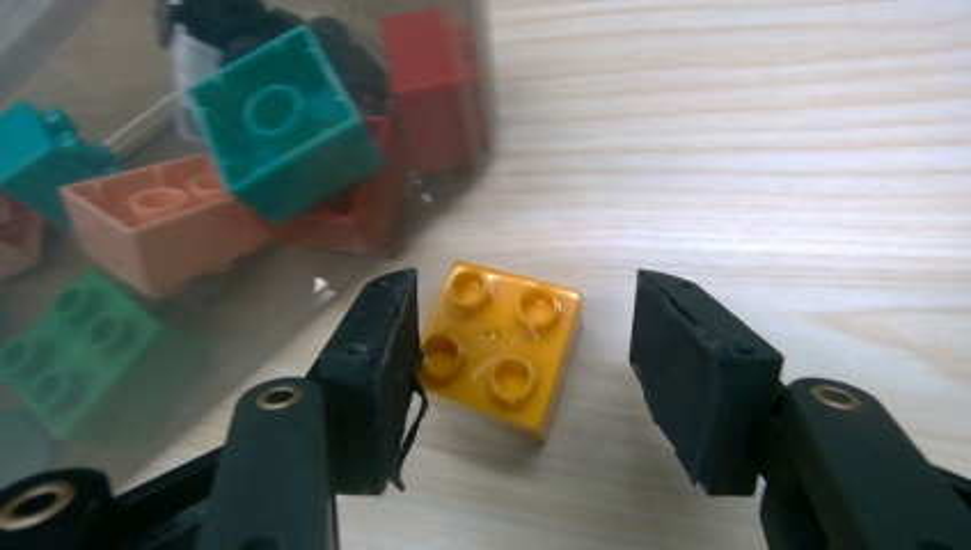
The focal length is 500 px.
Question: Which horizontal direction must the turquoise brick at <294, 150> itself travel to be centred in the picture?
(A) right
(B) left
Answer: A

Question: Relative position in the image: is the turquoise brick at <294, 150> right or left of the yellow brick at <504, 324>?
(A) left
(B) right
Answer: A

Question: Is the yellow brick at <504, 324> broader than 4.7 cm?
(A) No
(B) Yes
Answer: A

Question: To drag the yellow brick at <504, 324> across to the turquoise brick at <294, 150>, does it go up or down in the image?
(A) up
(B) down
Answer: A

